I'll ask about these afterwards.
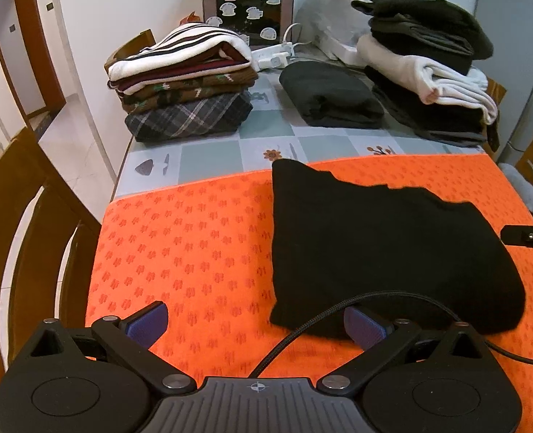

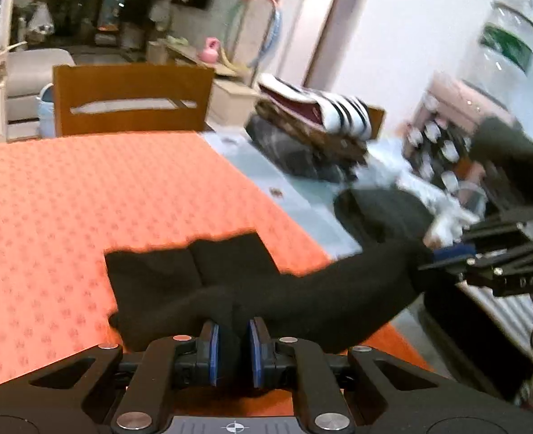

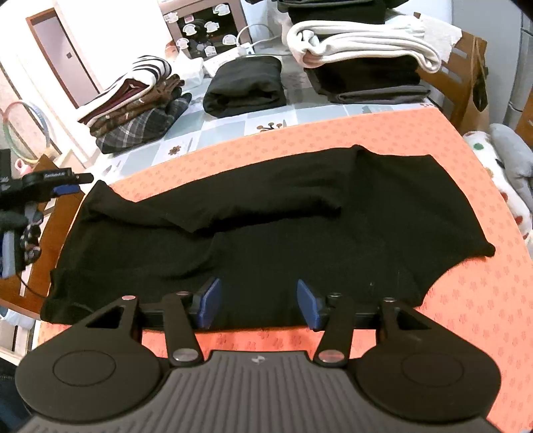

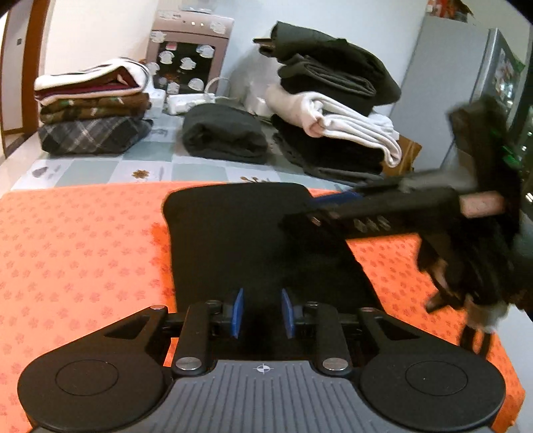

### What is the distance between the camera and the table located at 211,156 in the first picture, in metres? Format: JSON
{"answer_m": 0.418}

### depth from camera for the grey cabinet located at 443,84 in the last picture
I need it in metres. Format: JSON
{"answer_m": 0.881}

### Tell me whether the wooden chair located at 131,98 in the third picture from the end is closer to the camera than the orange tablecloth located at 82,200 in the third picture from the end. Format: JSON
{"answer": false}

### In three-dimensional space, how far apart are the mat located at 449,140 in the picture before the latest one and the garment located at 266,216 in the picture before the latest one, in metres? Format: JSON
{"answer_m": 0.353}

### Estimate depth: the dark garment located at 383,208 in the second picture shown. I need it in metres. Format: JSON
{"answer_m": 0.551}

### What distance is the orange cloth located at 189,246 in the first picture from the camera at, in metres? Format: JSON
{"answer_m": 0.306}

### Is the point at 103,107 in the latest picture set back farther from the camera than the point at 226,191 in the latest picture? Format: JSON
{"answer": true}

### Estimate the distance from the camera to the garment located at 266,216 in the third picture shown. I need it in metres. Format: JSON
{"answer_m": 0.270}

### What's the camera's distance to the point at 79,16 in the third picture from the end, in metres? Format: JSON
{"answer_m": 3.657}

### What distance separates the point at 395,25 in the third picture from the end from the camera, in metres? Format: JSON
{"answer_m": 1.115}

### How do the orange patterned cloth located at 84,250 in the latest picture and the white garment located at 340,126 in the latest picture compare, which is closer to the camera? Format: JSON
{"answer": "orange patterned cloth"}

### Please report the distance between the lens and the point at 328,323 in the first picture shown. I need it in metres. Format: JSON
{"answer_m": 0.235}

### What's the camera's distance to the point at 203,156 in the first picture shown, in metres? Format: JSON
{"answer_m": 0.419}

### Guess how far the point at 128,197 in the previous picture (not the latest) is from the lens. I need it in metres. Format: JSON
{"answer_m": 0.417}

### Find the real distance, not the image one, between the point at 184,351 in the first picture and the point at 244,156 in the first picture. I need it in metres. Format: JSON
{"answer_m": 0.296}

